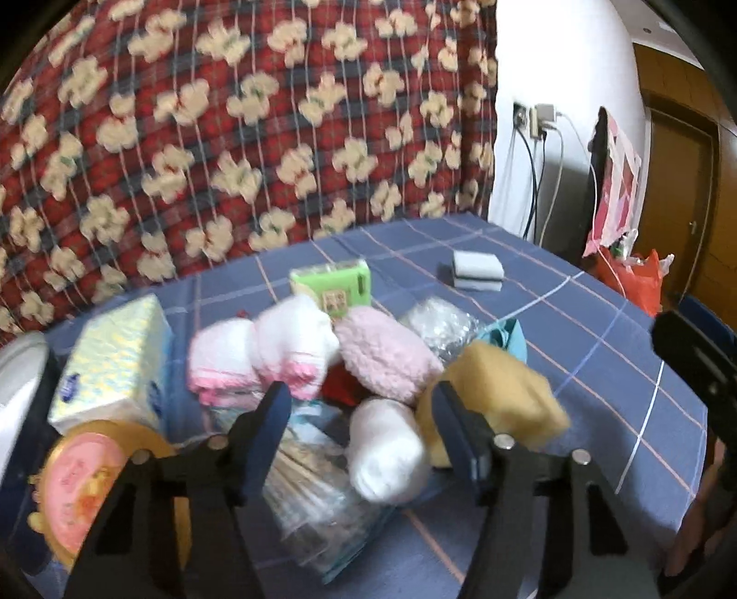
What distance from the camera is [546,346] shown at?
22.3cm

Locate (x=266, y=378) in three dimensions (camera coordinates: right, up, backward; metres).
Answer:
(-0.053, -0.035, -0.151)

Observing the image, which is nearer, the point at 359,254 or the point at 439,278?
the point at 439,278

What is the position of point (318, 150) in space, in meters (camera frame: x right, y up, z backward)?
(-0.062, 0.246, -0.366)

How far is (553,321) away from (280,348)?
0.274 meters

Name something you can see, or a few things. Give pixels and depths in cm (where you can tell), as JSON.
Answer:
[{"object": "tissue box", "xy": [115, 364]}, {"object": "pink fluffy cloth", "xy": [392, 360], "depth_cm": 14.4}, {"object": "yellow sponge", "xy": [502, 396], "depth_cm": 10.2}, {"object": "clear packet", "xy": [318, 502]}, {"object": "green tissue pack", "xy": [336, 288], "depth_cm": 23.5}, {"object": "white roll", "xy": [387, 449], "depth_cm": 9.5}]

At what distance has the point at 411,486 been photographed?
89 mm

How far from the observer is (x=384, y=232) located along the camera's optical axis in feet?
1.481

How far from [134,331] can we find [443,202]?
1.834 ft

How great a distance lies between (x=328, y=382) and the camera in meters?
0.173

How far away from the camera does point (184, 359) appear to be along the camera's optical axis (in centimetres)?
21.7

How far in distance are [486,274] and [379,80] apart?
34.7 centimetres

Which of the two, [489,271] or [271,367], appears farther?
[489,271]

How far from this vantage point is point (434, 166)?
1.536 ft

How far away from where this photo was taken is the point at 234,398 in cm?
15.7

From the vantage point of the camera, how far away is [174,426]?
160 mm

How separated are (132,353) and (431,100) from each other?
1.841 ft

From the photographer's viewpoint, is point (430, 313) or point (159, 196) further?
point (159, 196)
